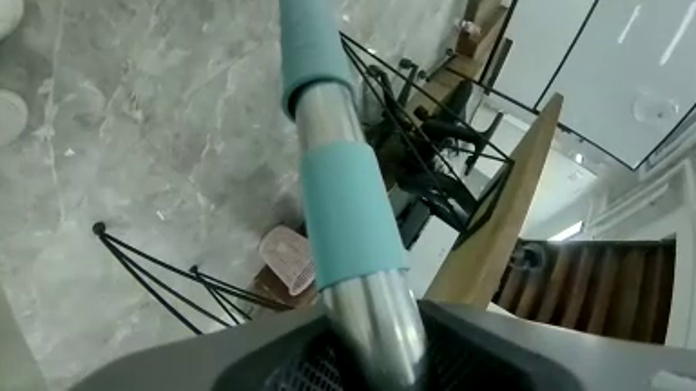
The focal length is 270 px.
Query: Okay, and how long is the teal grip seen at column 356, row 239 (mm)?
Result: My estimate is 53 mm.
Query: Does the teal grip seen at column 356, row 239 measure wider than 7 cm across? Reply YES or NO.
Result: NO
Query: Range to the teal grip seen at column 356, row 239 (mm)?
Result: Maybe 99 mm.
